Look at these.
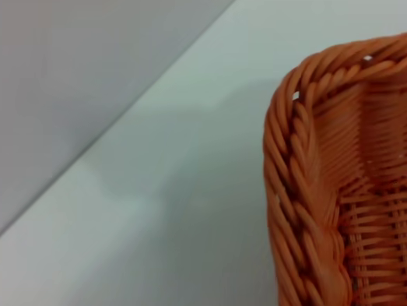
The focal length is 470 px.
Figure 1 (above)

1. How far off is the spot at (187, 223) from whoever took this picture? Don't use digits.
twenty-six centimetres
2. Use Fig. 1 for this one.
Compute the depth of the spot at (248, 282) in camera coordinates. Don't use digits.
twenty-five centimetres
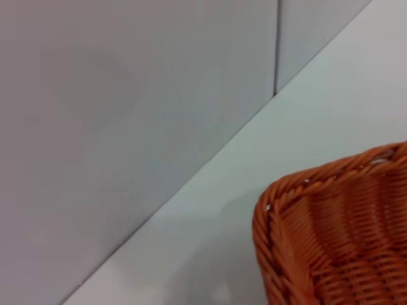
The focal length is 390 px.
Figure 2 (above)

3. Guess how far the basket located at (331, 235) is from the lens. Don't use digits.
twenty-seven centimetres
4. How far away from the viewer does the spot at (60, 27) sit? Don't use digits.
sixteen centimetres
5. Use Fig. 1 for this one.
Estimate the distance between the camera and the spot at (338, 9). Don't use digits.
twenty-eight centimetres
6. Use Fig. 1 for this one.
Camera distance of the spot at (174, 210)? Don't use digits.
twenty-six centimetres
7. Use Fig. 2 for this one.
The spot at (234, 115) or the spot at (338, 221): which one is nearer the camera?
the spot at (338, 221)
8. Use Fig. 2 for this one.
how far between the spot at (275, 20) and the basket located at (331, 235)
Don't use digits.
sixteen centimetres
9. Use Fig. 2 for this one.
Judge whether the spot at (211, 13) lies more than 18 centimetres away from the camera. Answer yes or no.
yes
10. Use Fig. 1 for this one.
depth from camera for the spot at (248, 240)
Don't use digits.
twenty-five centimetres
